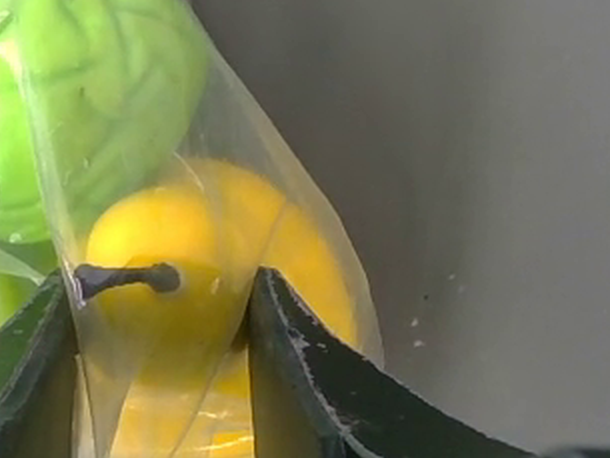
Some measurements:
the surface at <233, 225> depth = 5.6 in.
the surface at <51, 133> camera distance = 5.2 in.
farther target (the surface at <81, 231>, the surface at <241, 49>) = The surface at <241, 49>.
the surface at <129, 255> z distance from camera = 5.2 in.
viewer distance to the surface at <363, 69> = 8.4 in.
